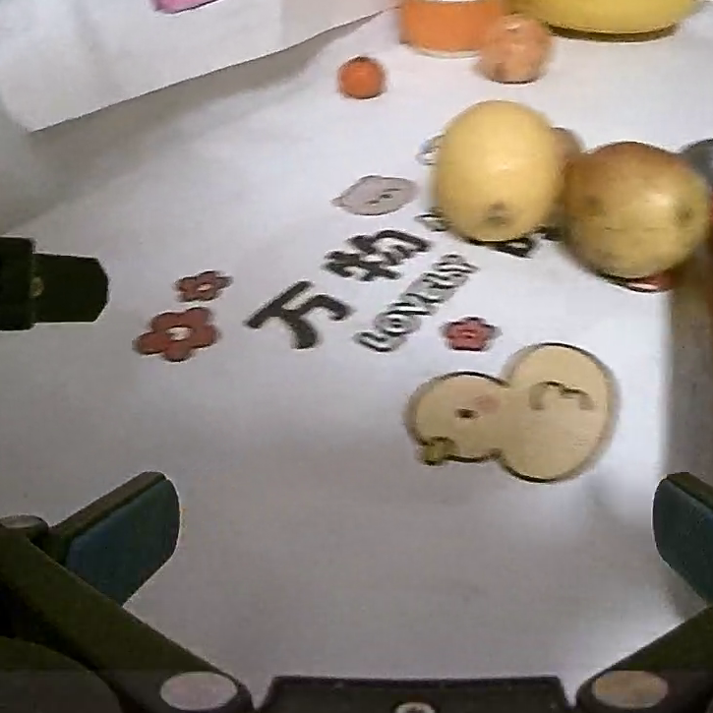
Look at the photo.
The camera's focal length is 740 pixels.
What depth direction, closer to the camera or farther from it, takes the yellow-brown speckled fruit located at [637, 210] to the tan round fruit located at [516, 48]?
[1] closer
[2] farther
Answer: [2]
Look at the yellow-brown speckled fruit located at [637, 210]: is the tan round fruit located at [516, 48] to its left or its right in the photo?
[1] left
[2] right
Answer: [1]
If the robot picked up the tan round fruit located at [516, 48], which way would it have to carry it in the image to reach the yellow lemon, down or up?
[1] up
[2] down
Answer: [2]
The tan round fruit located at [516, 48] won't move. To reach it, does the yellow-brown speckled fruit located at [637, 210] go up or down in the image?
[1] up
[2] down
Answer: [1]
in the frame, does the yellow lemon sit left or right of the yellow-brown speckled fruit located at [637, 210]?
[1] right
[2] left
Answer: [2]
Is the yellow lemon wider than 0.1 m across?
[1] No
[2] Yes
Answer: [1]
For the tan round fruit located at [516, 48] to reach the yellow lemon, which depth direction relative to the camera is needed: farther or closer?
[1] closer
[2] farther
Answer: [1]
